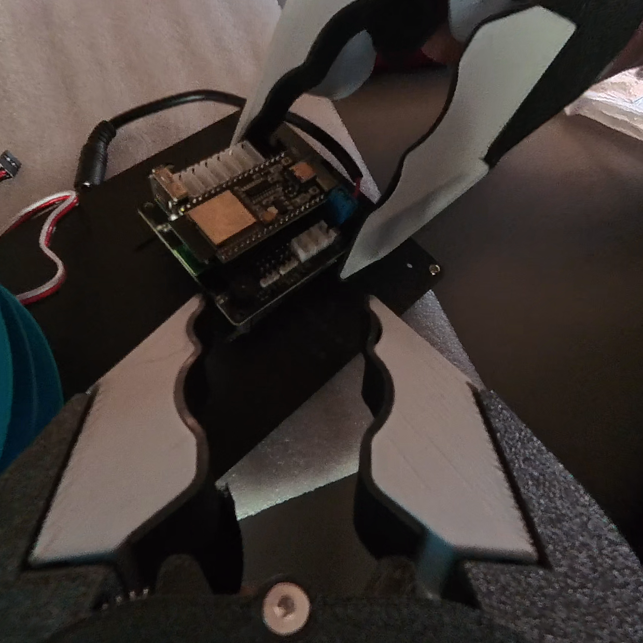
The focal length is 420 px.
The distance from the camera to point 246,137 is 17.2 centimeters.
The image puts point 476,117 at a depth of 14.0 centimeters.
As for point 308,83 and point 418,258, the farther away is point 418,258.
